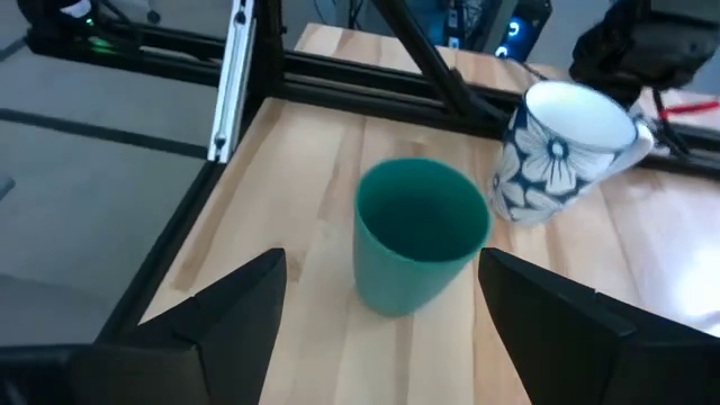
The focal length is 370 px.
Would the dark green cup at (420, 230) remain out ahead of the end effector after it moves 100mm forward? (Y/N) Y.
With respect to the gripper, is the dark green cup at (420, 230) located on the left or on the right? Right.
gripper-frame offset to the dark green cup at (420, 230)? 32mm to the right, 55mm down, 139mm forward.
